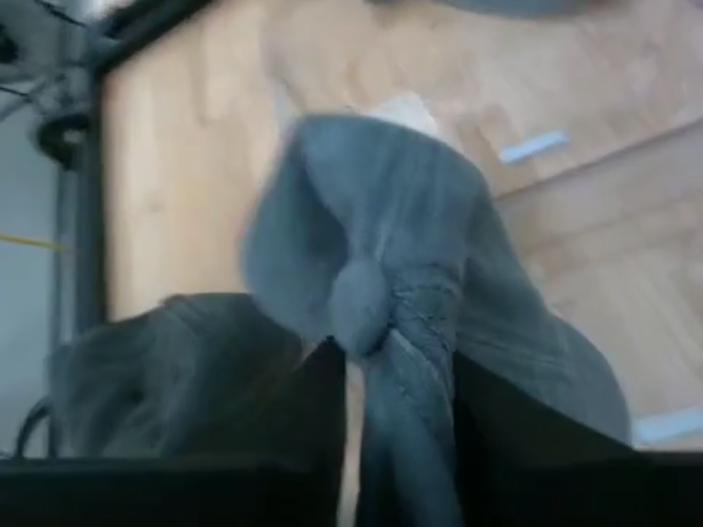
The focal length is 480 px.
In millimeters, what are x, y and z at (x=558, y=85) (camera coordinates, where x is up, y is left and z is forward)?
(115, -134, 312)

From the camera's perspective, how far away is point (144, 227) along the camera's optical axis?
418 millimetres

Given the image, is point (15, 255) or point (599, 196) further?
point (15, 255)

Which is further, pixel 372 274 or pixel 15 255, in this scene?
pixel 15 255

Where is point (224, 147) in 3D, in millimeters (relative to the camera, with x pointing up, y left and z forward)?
(102, 112, 413)

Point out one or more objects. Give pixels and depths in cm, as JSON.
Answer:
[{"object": "top button", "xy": [356, 299], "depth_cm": 8.7}, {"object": "grey cap", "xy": [415, 233], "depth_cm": 9.9}]

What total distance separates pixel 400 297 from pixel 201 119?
40.7cm

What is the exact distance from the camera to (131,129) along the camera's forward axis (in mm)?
478

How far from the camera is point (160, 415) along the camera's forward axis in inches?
10.37

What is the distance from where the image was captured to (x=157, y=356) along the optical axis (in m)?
0.305

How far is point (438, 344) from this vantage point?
85 millimetres

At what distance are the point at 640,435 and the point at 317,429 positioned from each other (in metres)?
0.229

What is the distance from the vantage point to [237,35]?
462 mm

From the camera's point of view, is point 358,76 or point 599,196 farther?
point 358,76

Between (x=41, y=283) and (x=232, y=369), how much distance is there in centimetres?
196.6

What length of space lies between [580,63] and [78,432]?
388mm

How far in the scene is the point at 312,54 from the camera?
0.411 m

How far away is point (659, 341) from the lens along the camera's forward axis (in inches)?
9.55
